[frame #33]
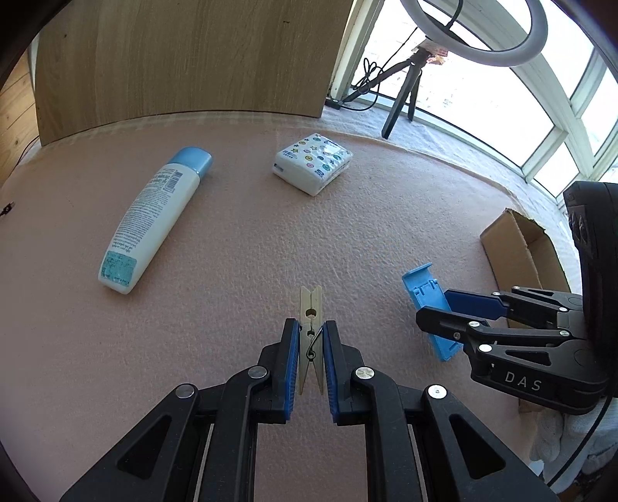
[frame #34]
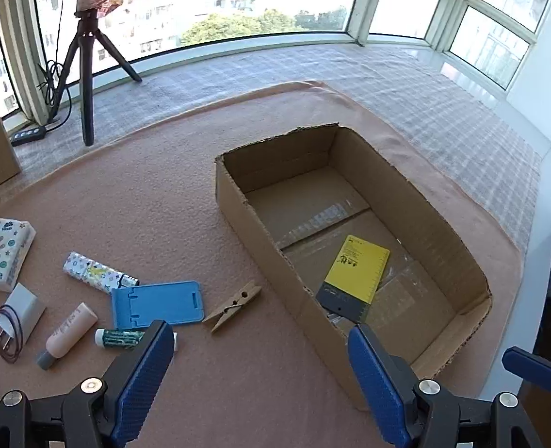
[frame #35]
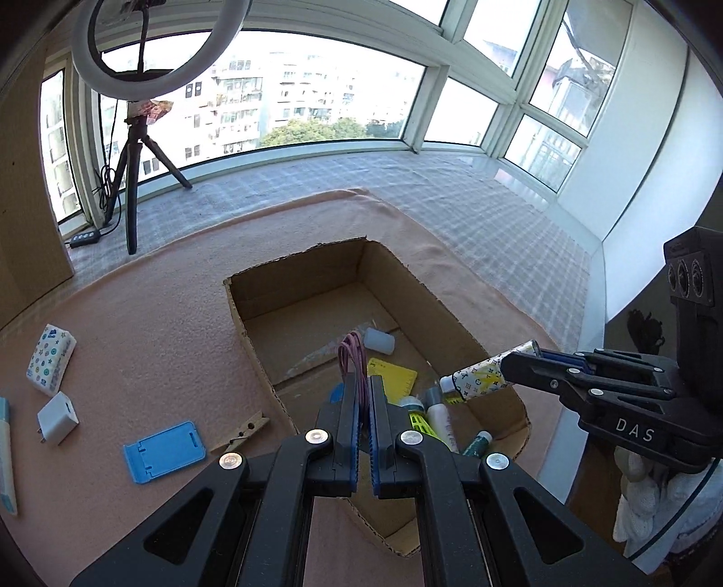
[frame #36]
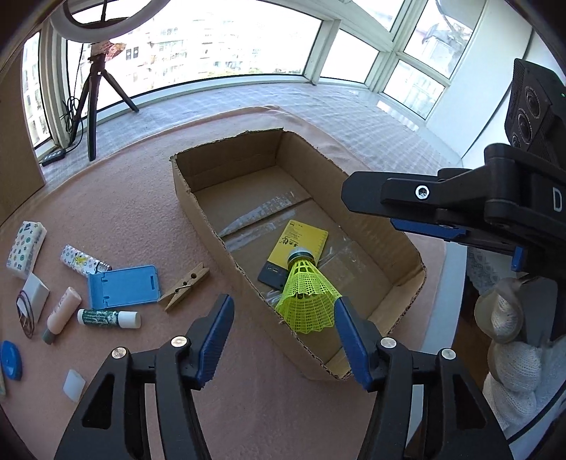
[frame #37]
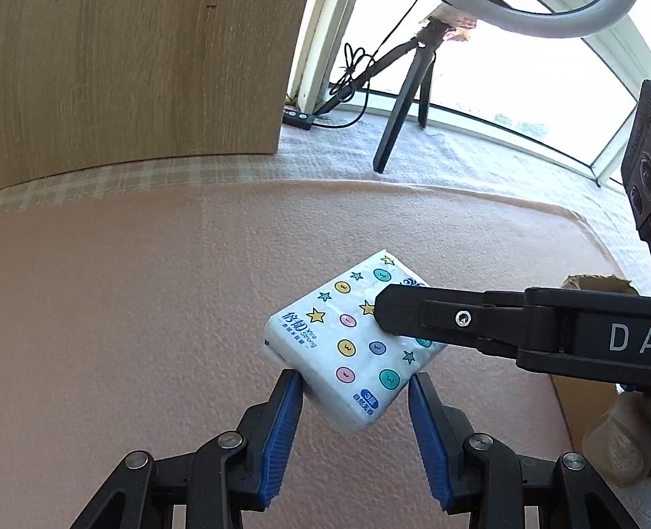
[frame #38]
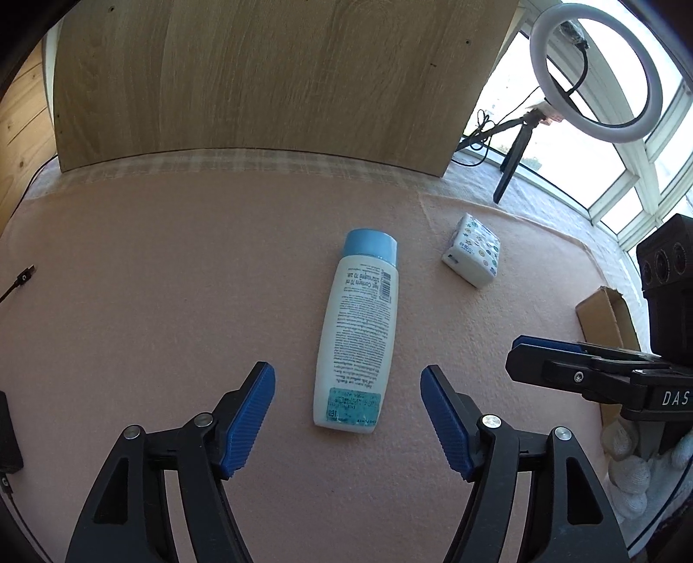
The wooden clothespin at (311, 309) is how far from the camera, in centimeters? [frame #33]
12.5 cm

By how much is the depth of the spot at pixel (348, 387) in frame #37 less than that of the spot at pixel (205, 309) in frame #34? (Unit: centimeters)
13.9 cm

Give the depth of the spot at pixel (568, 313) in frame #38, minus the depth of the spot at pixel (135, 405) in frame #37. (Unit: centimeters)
14.8 cm

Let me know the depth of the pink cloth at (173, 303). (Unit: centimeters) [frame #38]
15.4 cm

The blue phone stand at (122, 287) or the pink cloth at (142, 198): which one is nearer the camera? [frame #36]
the blue phone stand

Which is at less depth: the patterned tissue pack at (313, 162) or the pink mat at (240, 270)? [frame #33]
the pink mat

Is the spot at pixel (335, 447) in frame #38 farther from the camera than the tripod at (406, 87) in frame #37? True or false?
false

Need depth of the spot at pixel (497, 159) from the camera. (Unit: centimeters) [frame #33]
57.4 cm

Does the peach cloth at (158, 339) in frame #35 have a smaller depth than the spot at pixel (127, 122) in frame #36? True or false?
true

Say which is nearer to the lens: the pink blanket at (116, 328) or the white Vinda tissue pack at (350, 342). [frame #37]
the white Vinda tissue pack

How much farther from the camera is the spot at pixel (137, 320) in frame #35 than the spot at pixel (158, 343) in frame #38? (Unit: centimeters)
9.4 cm

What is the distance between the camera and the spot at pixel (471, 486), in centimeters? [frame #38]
14.7 cm

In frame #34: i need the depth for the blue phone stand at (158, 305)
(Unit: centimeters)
22.9 cm

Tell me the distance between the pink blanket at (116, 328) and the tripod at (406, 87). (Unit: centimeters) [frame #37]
35.3 cm

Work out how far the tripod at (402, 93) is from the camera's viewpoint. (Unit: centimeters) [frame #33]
30.6 cm

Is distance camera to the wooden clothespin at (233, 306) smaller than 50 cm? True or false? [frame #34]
true

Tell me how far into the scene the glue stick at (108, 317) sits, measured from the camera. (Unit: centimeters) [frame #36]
13.7 cm

